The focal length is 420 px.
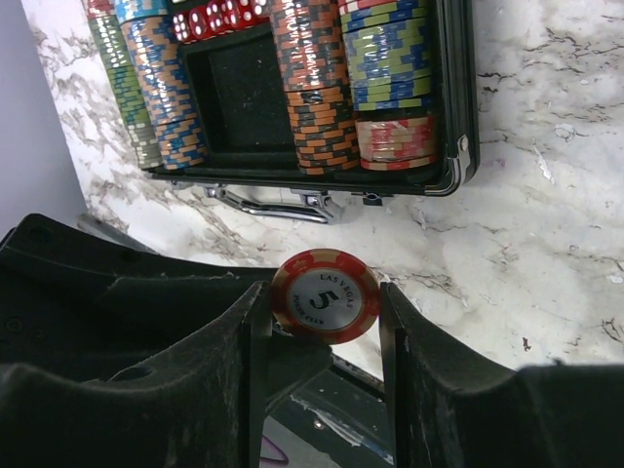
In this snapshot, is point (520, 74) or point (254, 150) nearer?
point (520, 74)

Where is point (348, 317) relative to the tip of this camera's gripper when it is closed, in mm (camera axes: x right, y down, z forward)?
(7, 10, 2)

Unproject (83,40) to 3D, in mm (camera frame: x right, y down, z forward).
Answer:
(-225, -192, 435)

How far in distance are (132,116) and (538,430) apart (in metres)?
0.357

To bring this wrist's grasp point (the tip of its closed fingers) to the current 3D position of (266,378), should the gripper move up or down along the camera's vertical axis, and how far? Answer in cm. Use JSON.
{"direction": "down", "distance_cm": 2.1}

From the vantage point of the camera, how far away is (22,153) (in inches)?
22.60

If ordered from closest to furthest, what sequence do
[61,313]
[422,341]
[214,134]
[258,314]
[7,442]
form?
[7,442] < [422,341] < [258,314] < [61,313] < [214,134]

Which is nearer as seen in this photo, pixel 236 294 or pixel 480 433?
pixel 480 433

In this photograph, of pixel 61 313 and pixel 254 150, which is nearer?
pixel 61 313

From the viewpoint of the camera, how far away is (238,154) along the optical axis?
299 mm

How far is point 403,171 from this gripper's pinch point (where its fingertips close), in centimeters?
8.1

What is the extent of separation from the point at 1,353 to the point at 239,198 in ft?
0.694

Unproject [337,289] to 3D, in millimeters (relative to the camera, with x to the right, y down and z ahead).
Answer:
(9, 19, 147)

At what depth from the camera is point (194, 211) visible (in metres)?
0.421

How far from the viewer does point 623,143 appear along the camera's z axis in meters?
0.165

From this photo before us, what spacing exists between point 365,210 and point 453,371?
0.209 metres

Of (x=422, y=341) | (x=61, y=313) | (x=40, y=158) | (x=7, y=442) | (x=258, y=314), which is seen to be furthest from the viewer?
(x=40, y=158)

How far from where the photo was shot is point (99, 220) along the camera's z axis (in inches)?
23.77

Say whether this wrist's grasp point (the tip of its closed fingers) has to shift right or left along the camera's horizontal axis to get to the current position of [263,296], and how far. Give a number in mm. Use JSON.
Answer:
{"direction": "left", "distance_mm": 20}

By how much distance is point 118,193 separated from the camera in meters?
0.527

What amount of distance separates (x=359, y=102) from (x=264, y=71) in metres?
0.110

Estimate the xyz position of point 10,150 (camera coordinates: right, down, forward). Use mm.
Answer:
(-381, -106, 563)

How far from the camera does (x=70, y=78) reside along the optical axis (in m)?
0.488

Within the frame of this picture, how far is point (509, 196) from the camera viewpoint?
207 millimetres

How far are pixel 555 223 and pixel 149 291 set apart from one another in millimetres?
185

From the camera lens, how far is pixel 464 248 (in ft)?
0.772

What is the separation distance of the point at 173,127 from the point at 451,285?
0.719 feet
